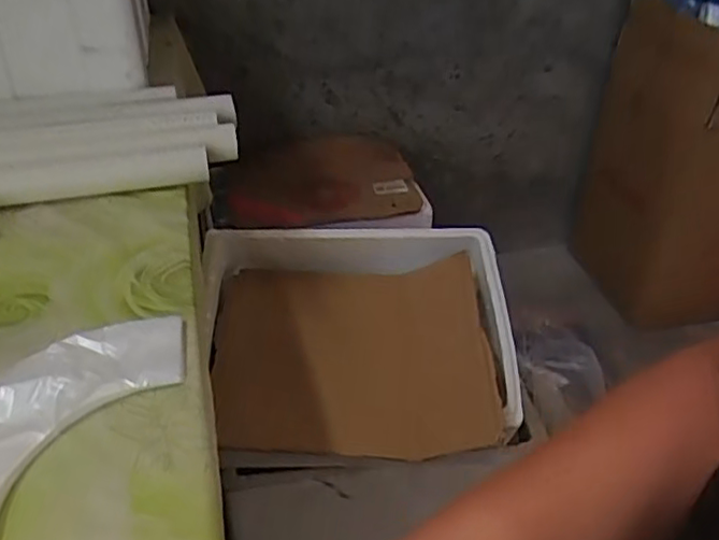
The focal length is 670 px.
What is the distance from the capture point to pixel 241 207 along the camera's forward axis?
1077 millimetres

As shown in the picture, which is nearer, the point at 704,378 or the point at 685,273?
the point at 704,378

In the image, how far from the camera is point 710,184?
4.614 feet

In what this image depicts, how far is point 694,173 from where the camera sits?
1.401m

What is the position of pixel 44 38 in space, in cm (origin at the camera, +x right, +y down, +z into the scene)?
(-33.4, -24.5, 69.3)

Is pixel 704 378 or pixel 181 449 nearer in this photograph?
pixel 704 378

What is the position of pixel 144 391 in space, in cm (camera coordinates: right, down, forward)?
(-15.0, 8.4, 45.9)

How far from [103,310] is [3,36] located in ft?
1.179

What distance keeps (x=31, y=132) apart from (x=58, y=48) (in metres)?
0.107

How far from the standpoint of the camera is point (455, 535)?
0.311 metres

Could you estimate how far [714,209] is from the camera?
1.407m

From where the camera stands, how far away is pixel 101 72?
72.6 cm

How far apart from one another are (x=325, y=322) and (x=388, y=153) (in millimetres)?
538

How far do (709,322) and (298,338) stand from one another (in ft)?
3.704

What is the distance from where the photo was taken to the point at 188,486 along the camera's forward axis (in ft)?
1.325

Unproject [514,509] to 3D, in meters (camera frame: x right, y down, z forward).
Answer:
(0.076, 0.117, 0.330)

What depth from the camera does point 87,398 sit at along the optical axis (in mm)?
446

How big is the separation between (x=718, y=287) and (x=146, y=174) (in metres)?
1.307

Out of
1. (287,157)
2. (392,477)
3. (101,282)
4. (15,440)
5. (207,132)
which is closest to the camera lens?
(15,440)

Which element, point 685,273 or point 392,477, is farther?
point 685,273

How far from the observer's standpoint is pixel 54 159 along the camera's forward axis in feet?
2.069

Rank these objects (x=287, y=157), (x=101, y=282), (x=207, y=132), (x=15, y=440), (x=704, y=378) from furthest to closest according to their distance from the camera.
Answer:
(x=287, y=157), (x=207, y=132), (x=101, y=282), (x=15, y=440), (x=704, y=378)

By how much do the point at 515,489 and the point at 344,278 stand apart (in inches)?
22.87
